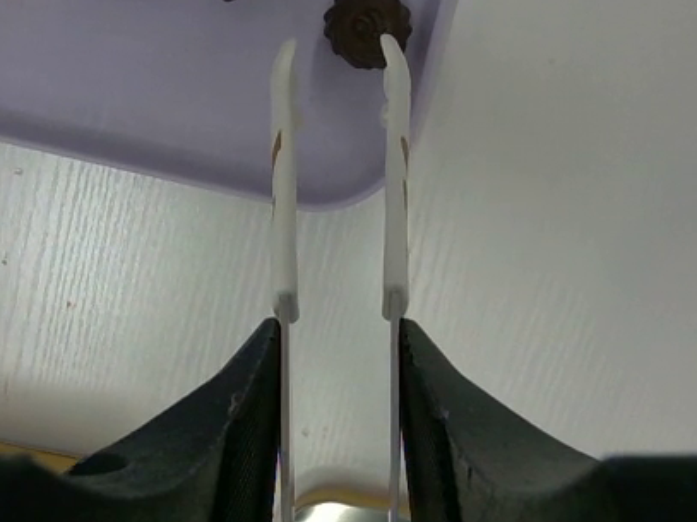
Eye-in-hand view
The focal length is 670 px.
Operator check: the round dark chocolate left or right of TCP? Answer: Hmm, right.
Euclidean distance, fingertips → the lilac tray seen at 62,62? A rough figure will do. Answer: I estimate 15 centimetres.
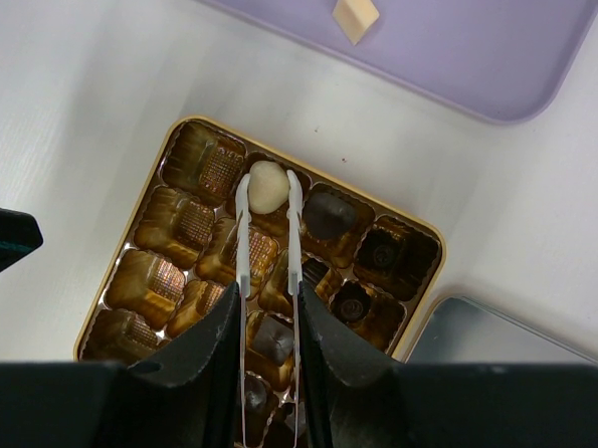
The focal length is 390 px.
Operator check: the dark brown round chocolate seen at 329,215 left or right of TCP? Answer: Hmm, right.
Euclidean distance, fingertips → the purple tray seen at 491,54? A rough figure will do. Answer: I estimate 24 centimetres.
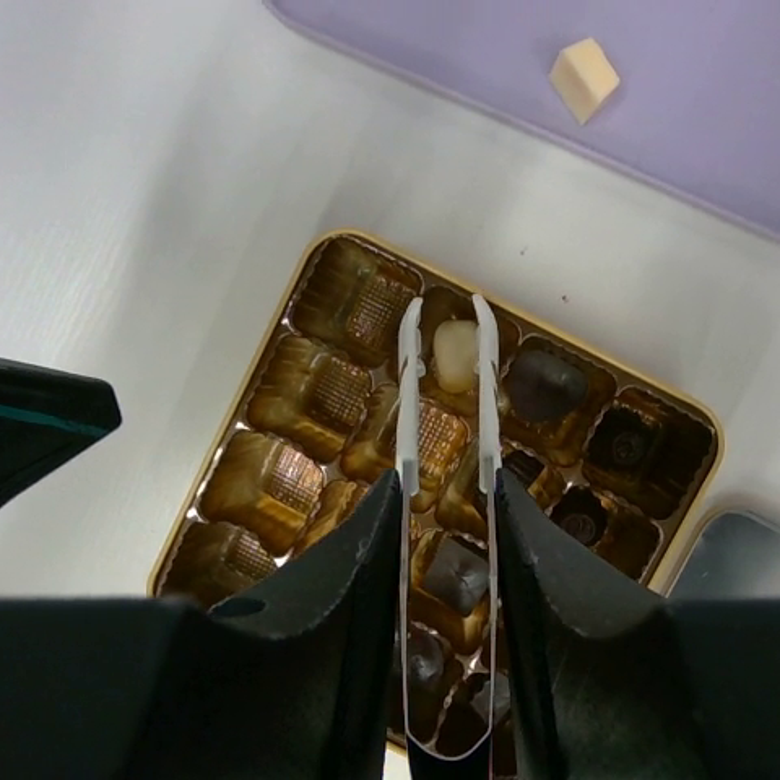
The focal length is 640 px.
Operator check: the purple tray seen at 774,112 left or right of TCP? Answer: Hmm, right.
